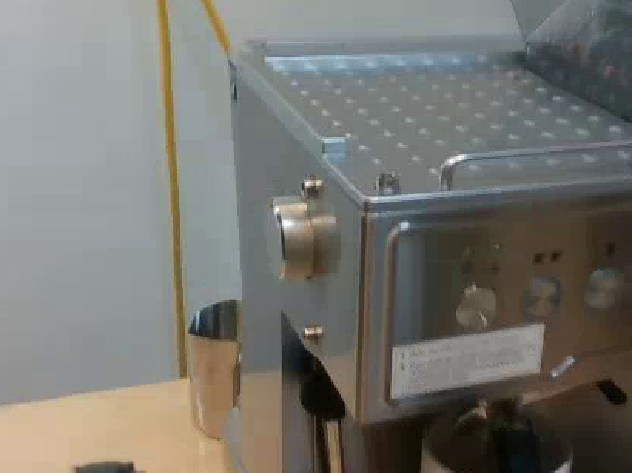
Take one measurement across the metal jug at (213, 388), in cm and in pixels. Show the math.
True size ≈ 10.5 cm
Edges: (213, 304), (213, 438)
Size in pixels = 438 - 304 = 134 px
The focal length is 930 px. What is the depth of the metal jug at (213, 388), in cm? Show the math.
Depth = focal length * true size / size in pixels = 930 * 10.5 / 134 = 72.9 cm
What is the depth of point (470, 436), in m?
0.492
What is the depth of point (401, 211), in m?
0.343
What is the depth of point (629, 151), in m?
0.398
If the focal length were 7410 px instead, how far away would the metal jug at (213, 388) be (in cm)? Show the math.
Depth = focal length * true size / size in pixels = 7410 * 10.5 / 134 = 580.6 cm
